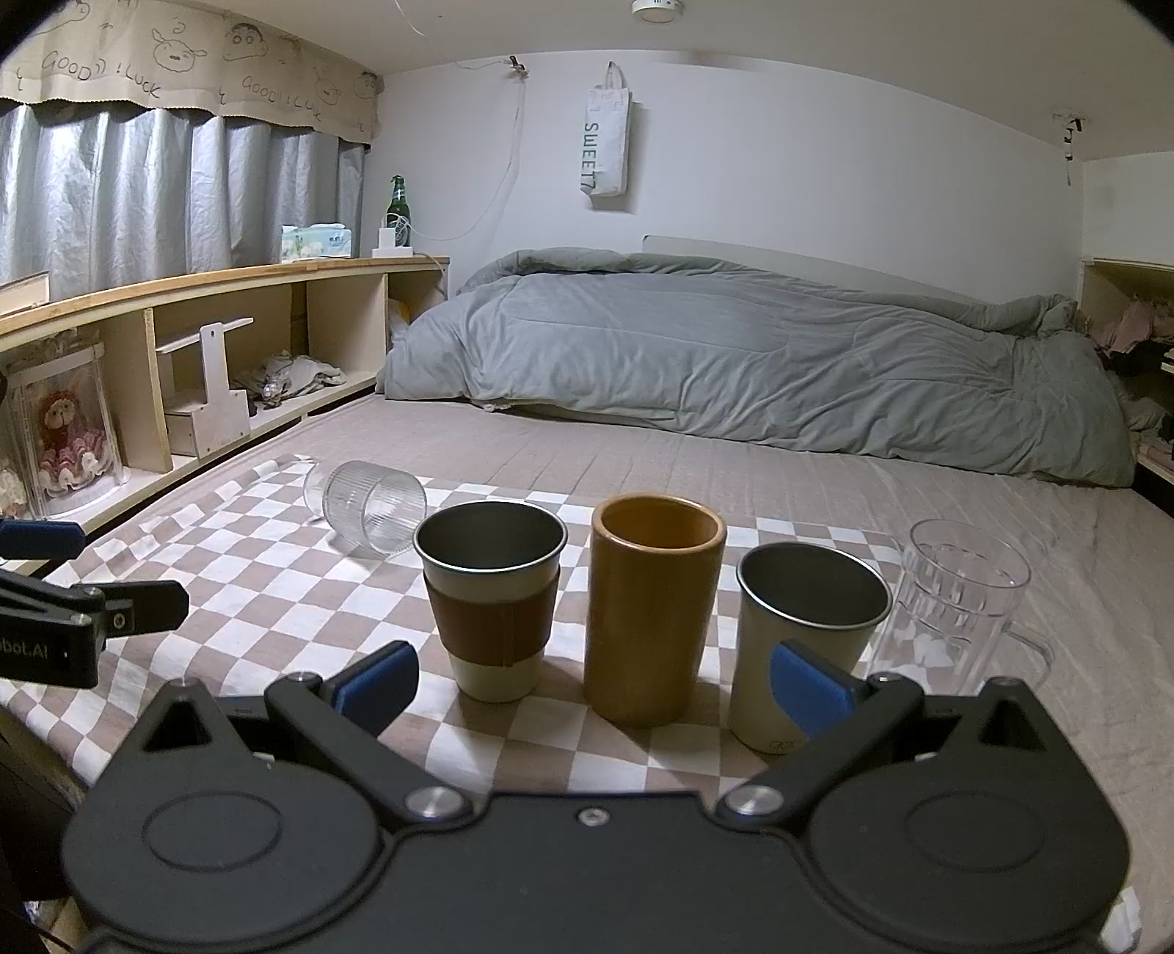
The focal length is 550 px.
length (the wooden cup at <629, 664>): 13.4 cm
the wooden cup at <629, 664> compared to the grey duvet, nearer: the wooden cup
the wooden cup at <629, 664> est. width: 6.4 cm
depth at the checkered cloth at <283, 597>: 38.0 cm
